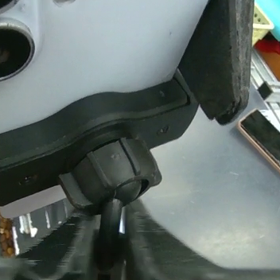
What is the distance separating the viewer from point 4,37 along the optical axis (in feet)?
0.211

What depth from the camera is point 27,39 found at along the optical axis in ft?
0.222

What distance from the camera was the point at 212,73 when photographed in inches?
3.95

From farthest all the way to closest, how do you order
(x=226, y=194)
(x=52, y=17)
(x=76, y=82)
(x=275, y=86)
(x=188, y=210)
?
(x=275, y=86) > (x=226, y=194) > (x=188, y=210) > (x=76, y=82) > (x=52, y=17)

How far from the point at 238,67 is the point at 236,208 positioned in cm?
44.3

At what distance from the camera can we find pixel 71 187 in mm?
104

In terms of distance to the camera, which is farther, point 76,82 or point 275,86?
point 275,86

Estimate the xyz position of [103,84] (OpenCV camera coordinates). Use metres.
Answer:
(-0.010, -0.016, 0.097)

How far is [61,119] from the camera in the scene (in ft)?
0.317

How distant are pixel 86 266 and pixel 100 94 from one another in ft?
0.161

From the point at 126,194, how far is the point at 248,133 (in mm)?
536

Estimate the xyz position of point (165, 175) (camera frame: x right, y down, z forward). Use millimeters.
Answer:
(35, 50, 489)

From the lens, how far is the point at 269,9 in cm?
76.7

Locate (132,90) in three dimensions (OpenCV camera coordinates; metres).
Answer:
(-0.003, -0.015, 0.106)

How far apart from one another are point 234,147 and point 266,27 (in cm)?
28.4

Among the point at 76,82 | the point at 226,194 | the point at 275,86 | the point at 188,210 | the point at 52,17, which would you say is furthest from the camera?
the point at 275,86

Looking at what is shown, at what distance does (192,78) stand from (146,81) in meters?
0.015

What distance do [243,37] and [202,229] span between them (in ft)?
1.306

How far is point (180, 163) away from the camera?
0.515 meters

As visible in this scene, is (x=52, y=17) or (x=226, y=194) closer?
(x=52, y=17)

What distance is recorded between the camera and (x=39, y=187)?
0.106 metres

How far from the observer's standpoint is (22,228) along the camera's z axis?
364 mm

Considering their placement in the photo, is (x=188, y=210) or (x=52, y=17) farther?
(x=188, y=210)
